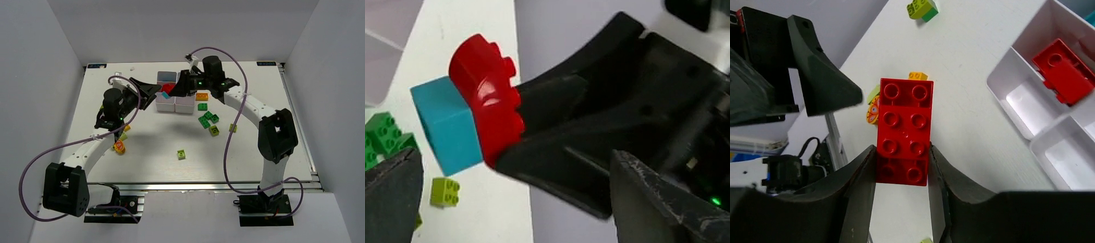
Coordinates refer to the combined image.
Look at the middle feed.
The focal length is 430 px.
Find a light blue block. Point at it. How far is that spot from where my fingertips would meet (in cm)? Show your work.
Where the fingertips would meet: at (514, 159), depth ≈ 14.9 cm
Light blue block: at (442, 127), depth ≈ 17.8 cm
Forward = object depth - fingertip depth = 17.8 - 14.9 = 2.9 cm
Right of the fingertips ≈ -3.1 cm
Down from the fingertips ≈ -1.0 cm
Distance = √(forward² + right² + down²) = √(2.9² + (-3.1)² + (-1.0)²) = 4.4 cm
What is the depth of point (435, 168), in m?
0.545
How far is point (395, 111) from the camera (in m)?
0.482
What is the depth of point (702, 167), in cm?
28.9
